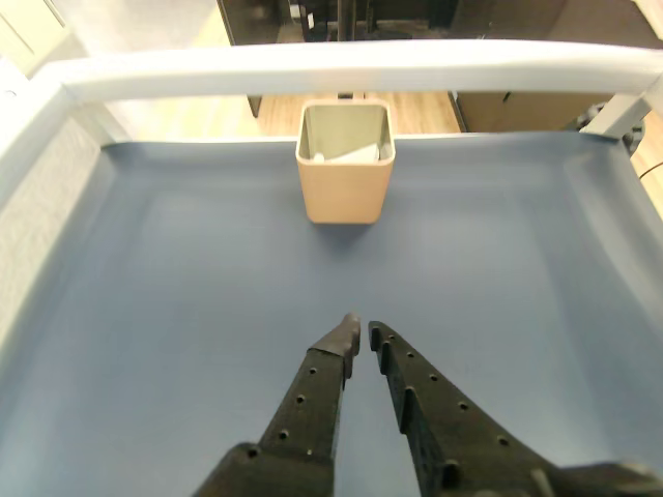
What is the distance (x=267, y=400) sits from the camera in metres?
0.407

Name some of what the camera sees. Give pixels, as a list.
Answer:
- box [345,192]
